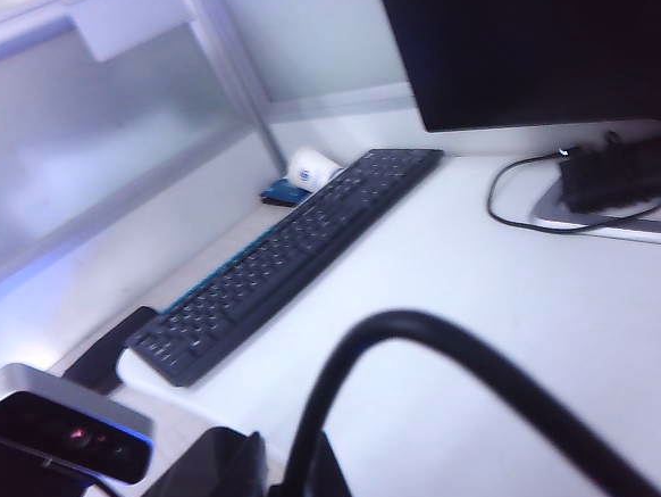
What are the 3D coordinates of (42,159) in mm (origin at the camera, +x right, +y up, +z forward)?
(-427, 132, 776)

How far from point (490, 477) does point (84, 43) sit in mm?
803

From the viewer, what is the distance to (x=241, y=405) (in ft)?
1.504

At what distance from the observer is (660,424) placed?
0.295 metres

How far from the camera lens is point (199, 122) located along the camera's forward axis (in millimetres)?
929

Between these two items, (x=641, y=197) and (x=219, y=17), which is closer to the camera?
(x=641, y=197)

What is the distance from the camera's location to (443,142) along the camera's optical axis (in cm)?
70.3

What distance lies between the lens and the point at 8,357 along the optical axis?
0.757m

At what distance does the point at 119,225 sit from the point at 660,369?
0.754 metres

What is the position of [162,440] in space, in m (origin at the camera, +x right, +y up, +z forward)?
(-0.176, -0.202, 0.554)

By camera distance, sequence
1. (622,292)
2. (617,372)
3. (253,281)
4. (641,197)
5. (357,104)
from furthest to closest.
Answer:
(357,104), (253,281), (641,197), (622,292), (617,372)

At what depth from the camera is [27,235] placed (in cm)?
78.0

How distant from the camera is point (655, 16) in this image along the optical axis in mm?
362

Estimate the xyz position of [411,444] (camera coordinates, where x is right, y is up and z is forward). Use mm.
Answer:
(55, -133, 354)

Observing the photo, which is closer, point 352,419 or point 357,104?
point 352,419

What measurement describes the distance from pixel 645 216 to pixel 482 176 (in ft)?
0.688

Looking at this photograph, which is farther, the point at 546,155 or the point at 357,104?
the point at 357,104

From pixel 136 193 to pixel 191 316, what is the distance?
0.358m

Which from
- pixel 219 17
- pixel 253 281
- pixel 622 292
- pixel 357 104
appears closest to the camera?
pixel 622 292

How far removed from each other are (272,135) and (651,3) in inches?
28.13

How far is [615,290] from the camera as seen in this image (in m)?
0.392

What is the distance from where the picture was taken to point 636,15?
1.216ft

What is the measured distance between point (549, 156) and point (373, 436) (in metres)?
0.394
